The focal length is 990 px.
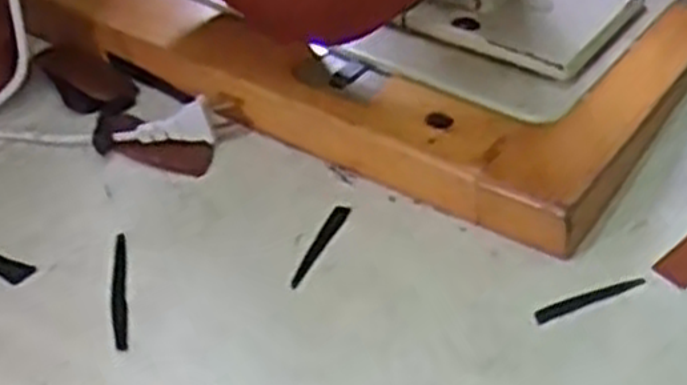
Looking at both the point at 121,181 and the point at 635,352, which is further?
the point at 121,181

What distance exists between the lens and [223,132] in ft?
1.752

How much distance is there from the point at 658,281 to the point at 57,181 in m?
0.303

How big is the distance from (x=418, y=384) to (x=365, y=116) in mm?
149

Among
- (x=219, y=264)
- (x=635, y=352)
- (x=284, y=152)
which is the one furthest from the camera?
(x=284, y=152)

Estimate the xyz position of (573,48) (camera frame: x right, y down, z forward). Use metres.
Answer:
(0.124, -0.078, 0.529)

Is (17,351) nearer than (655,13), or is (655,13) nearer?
(17,351)

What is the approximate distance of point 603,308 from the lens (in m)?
0.429

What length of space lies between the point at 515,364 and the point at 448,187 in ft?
0.306

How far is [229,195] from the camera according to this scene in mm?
515

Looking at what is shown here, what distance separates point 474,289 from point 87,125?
238mm

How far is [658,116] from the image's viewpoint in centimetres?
50.4

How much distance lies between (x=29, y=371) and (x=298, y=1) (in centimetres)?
21.9

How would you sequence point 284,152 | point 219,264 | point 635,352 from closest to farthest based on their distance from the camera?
point 635,352 < point 219,264 < point 284,152

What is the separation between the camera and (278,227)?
19.02 inches

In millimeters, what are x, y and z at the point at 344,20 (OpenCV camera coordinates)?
(0, -87, 503)

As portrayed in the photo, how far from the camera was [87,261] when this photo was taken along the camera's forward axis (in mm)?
477

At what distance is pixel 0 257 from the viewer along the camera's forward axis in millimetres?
482

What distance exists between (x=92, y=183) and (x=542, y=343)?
0.798 ft

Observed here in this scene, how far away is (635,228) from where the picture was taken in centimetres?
45.8

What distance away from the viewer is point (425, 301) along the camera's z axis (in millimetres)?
439

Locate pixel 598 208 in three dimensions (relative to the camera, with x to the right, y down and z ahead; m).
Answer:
(0.122, 0.008, 0.467)

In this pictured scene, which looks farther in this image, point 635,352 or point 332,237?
point 332,237
